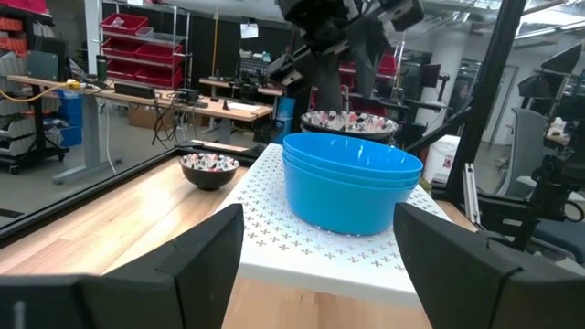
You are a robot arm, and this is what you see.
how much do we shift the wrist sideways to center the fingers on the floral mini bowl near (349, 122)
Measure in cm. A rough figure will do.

right: 6

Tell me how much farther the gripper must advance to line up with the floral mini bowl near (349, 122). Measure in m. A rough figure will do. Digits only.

0.27

